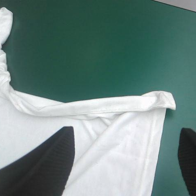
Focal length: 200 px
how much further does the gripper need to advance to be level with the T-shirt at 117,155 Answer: 172mm
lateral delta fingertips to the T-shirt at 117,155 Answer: left: 14mm
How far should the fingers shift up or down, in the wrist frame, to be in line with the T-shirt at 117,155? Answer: down: 149mm
